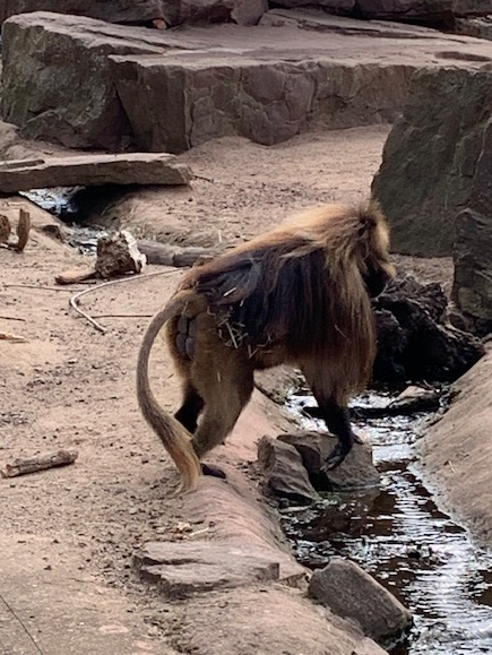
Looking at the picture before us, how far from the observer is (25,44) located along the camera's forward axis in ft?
44.5

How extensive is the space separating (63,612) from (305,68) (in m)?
9.62

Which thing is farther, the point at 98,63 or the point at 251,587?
the point at 98,63

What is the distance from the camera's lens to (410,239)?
29.9ft

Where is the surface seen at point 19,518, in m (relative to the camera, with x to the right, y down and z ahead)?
(-0.78, 0.66, 4.74)

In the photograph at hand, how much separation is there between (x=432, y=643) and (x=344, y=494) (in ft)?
4.98

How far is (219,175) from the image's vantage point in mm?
11855

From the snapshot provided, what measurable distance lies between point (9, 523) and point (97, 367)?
226cm

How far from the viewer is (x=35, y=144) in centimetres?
1306

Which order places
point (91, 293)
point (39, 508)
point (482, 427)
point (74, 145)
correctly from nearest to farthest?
point (39, 508), point (482, 427), point (91, 293), point (74, 145)

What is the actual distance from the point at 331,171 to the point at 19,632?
8505mm

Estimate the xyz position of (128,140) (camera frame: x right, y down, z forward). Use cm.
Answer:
(-110, -175, 1297)

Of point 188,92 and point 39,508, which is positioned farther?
point 188,92

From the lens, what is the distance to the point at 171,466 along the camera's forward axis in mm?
5394

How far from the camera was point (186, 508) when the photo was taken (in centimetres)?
492

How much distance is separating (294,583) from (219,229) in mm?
5771

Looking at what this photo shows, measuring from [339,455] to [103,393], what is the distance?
124cm

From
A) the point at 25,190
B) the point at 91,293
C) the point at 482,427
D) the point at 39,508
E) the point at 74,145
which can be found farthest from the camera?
the point at 74,145

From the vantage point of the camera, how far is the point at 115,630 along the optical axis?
3.79m

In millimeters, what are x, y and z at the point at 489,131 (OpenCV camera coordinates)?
(1349, -1085, 7673)

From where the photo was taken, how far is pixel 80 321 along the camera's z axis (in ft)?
25.6

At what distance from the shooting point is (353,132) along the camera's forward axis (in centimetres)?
1324

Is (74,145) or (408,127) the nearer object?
(408,127)
